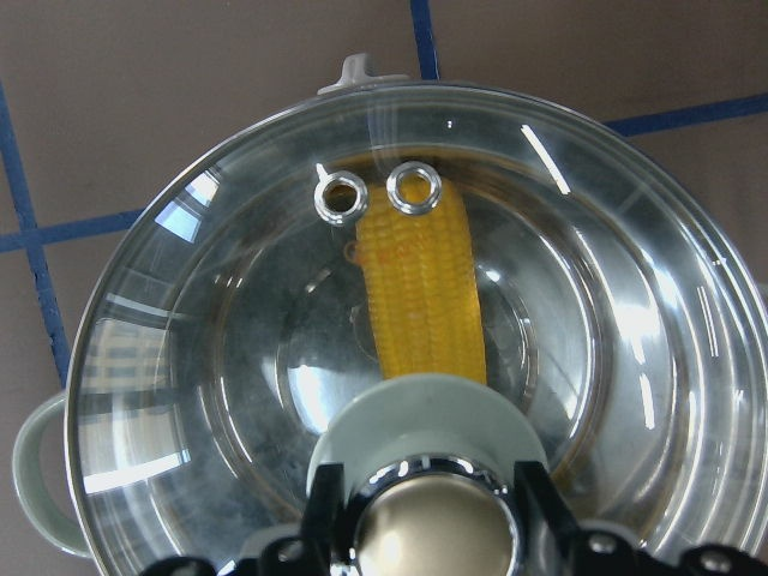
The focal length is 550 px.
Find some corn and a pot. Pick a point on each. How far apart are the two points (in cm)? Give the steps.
Corn: at (414, 258), depth ≈ 22.5 cm
Pot: at (233, 329), depth ≈ 23.9 cm
Gap in the image plane ≈ 8.3 cm
Depth gap = 23.9 − 22.5 = 1.4 cm
Straight-line distance = √(gap in the image plane² + depth gap²) = √(8.3² + 1.4²) = 8.4 cm
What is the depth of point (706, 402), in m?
0.206
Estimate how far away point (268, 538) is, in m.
0.115
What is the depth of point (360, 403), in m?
0.159
